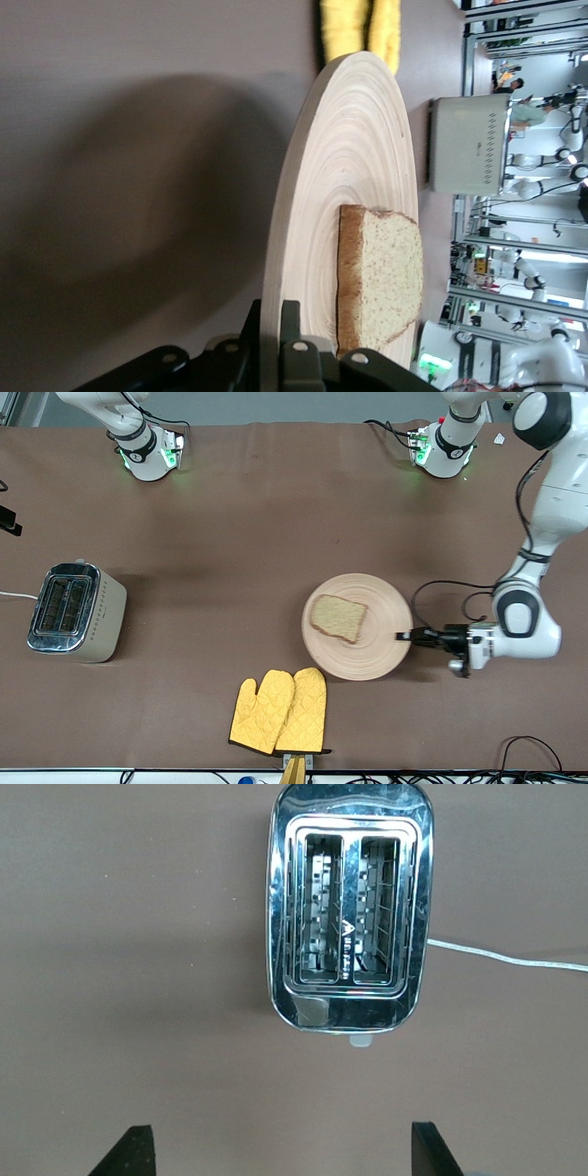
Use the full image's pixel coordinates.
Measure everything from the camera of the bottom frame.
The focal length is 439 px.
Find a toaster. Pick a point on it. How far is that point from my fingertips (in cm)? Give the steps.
Where the fingertips would meet: pixel (283, 1131), depth ≈ 16.4 cm
Toaster: pixel (351, 902), depth ≈ 41.2 cm
Ahead = object depth - fingertip depth = 41.2 - 16.4 = 24.8 cm
Right of the fingertips ≈ 4.8 cm
Down from the fingertips ≈ -12.6 cm
Total distance = √(ahead² + right² + down²) = √(24.8² + 4.8² + (-12.6)²) = 28.2 cm
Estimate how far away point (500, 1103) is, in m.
0.649
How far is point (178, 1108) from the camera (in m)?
0.651
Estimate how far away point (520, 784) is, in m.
0.553
